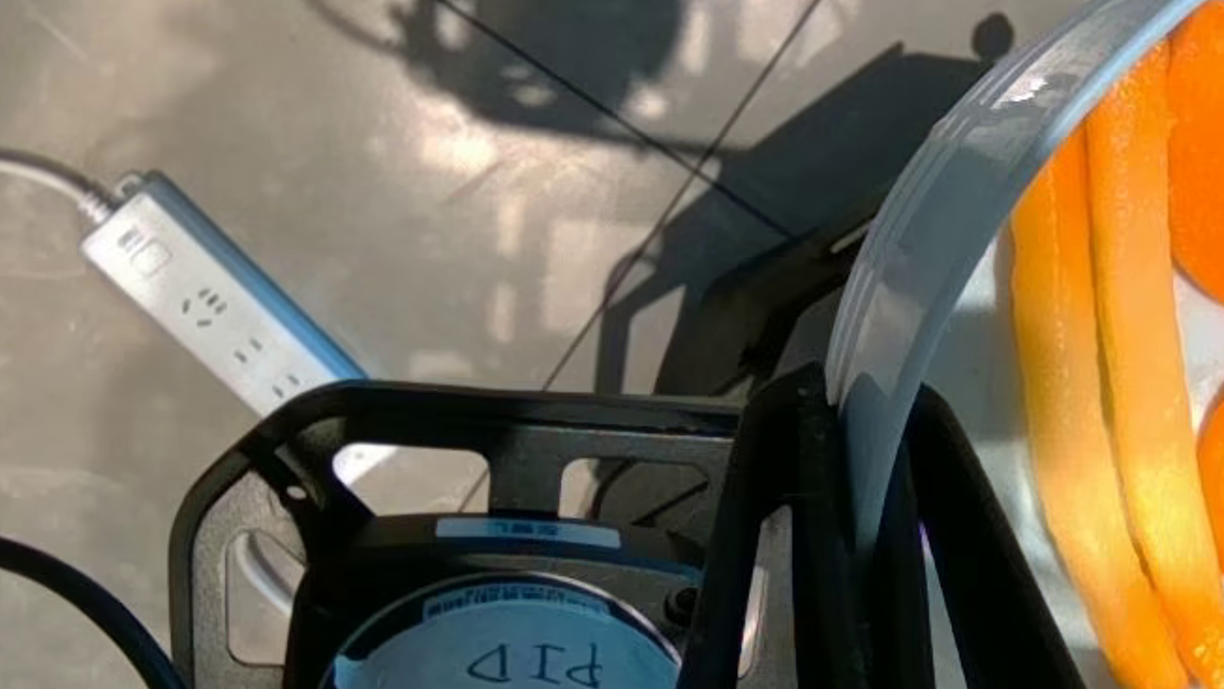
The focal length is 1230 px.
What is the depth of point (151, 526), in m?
0.829
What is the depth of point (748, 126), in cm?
74.0
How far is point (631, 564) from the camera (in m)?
0.284
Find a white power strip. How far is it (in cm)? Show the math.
Pixel: (222, 305)
Opposite edges: (181, 343), (256, 267)
Apparent size = sqrt((256 - 181)^2 + (343 - 267)^2) = 107 px
True size: about 6.5 cm
Depth = focal length * true size / apparent size = 1230 * 6.5 / 107 = 74.7 cm
